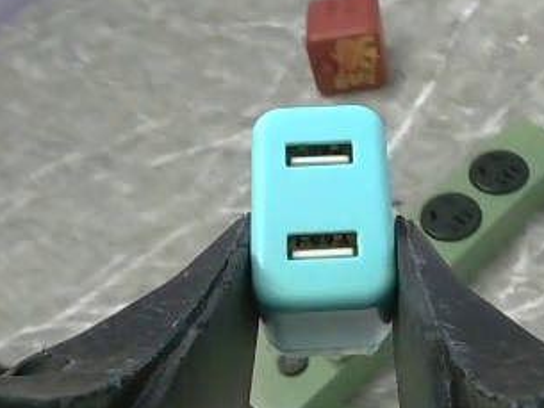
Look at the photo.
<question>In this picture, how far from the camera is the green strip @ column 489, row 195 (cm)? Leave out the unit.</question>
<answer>41.4</answer>
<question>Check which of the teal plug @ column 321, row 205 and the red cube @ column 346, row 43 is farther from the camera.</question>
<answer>red cube</answer>
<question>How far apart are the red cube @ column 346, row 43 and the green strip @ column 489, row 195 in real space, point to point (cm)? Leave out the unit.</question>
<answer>16.5</answer>
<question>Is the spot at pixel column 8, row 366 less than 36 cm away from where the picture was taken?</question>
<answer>no</answer>
